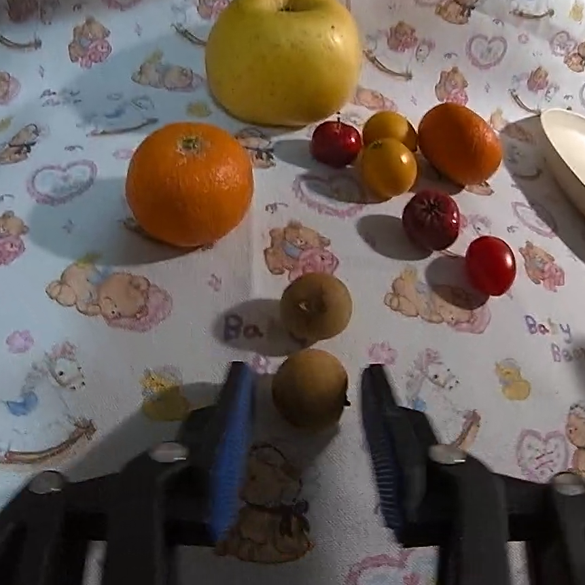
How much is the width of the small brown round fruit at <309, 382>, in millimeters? 21
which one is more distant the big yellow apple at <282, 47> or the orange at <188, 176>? big yellow apple
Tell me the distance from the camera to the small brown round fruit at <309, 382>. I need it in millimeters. 113
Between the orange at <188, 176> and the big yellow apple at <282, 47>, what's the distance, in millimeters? 86
